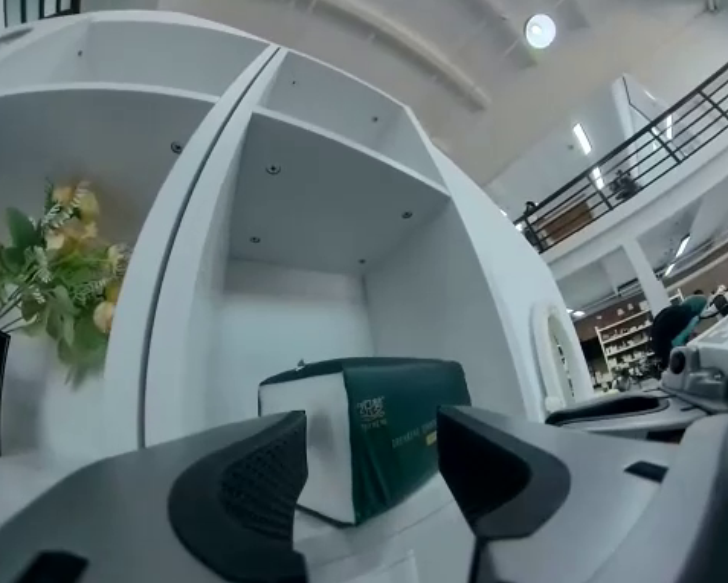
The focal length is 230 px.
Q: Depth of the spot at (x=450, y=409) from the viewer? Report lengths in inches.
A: Somewhere near 3.1 in.
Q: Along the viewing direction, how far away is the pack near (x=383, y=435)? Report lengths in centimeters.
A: Somewhere near 9.4 cm.
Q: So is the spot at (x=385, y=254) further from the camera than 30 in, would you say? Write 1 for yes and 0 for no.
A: 0
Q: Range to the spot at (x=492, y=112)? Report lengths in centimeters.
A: Roughly 369.6 cm.
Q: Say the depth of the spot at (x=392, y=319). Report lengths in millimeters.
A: Around 374 mm.
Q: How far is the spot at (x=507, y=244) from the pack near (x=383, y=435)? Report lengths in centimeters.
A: Close to 142.8 cm.
